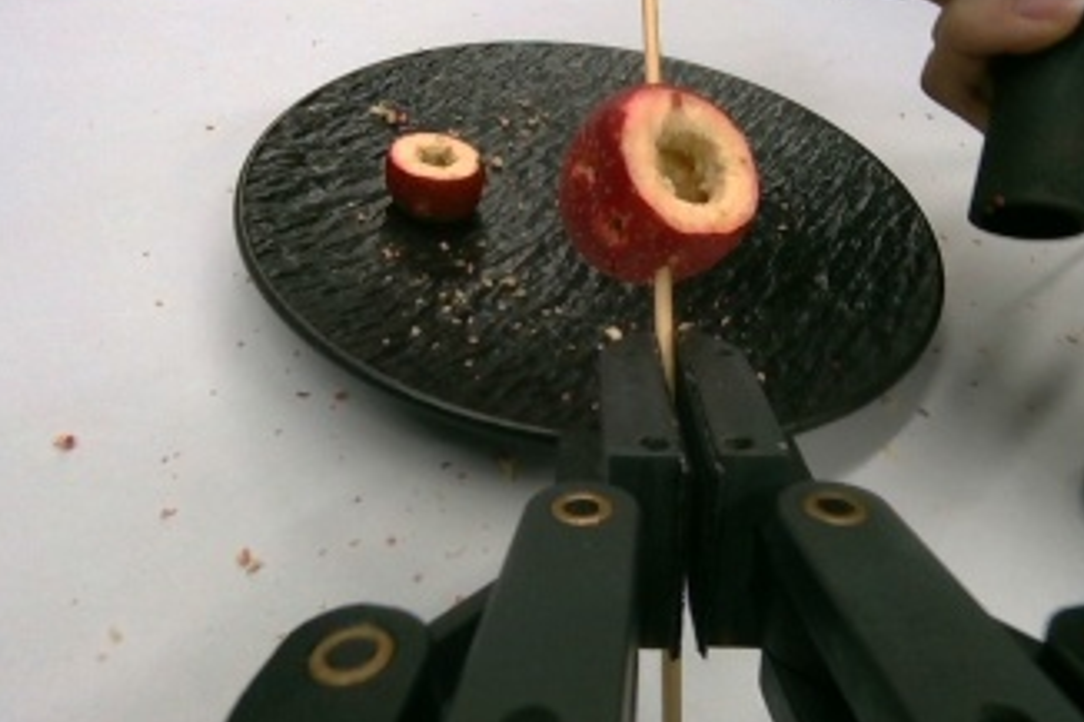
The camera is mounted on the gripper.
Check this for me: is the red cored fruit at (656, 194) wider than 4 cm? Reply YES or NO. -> NO
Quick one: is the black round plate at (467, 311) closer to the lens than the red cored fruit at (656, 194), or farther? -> farther
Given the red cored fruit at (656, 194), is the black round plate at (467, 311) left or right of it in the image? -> left
